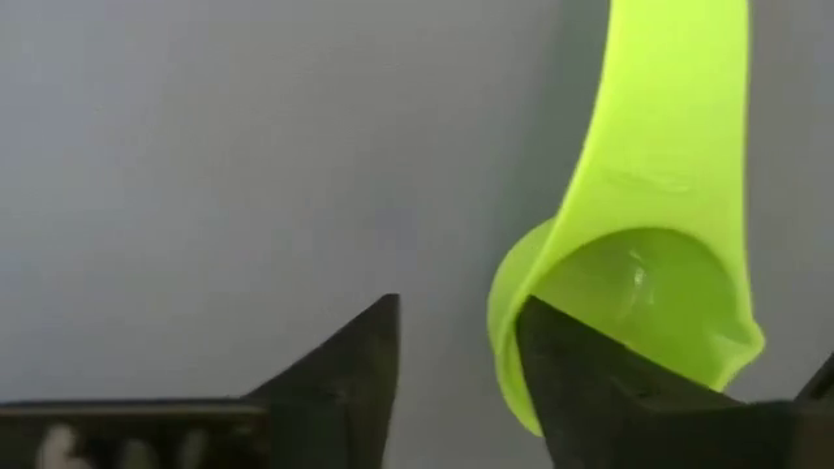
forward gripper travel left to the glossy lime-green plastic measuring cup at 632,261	0.7 cm.
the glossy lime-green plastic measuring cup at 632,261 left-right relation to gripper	Right.
